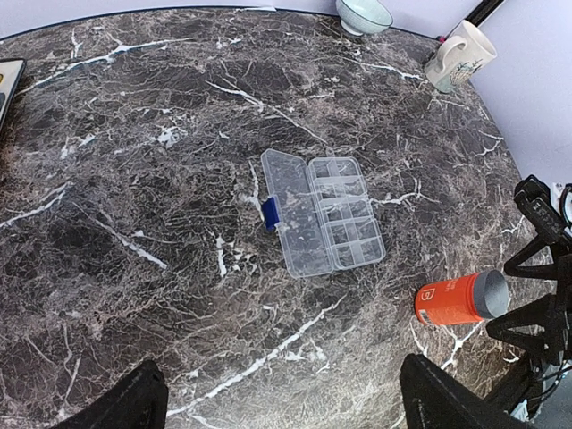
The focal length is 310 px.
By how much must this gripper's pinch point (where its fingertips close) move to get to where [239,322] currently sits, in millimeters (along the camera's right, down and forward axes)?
(-38, 45, 181)

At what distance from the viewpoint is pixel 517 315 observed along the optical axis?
0.624ft

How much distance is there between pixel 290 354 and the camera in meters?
0.278

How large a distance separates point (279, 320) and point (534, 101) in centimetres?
74.9

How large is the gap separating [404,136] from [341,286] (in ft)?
0.852

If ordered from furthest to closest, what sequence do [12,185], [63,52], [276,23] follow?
[276,23], [63,52], [12,185]

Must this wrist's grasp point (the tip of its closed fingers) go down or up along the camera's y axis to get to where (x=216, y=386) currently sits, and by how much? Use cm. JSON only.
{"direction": "down", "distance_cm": 10.1}

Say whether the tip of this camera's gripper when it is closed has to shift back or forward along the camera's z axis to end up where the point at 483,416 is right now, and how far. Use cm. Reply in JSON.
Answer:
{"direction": "back", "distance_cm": 4.2}

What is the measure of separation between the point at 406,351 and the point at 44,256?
1.318 feet

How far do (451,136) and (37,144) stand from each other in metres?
0.623

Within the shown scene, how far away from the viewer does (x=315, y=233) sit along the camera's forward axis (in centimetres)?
32.8

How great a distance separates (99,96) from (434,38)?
801 millimetres

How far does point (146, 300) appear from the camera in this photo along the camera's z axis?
0.830ft

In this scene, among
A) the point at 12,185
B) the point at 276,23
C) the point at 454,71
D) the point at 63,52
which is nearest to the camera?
the point at 12,185

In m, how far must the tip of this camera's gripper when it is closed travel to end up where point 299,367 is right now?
0.207

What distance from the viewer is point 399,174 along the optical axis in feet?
1.317

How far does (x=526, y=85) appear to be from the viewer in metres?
0.522

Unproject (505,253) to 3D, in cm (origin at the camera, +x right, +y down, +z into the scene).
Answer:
(40.1, 6.6, 43.7)

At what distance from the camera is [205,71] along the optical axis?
0.357 metres

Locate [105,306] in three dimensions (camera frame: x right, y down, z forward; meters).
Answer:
(-0.155, 0.081, 0.239)

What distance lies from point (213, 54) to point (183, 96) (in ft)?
0.287

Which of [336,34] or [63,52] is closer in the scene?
[63,52]

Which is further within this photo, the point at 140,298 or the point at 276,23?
the point at 276,23

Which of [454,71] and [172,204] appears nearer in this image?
[172,204]

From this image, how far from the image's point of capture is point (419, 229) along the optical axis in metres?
0.381

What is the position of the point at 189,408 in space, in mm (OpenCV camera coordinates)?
(-81, 174, 231)

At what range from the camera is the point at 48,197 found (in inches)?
9.78
